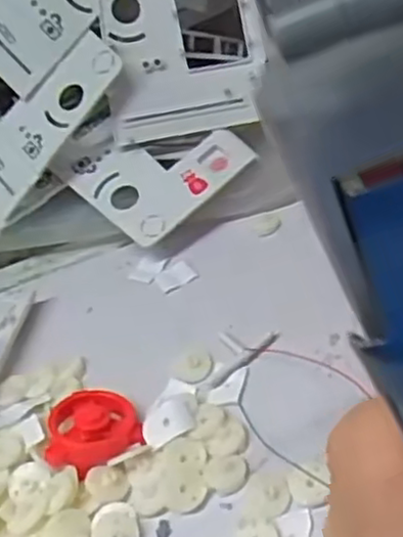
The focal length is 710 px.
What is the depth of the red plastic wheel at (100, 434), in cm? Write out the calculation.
Opposite edges: (46, 442), (145, 442)
Actual size ≈ 5.6 cm
Size in pixels = 145 - 46 = 99 px
Depth = focal length × actual size / size in pixels = 710 × 5.6 / 99 = 40.2 cm
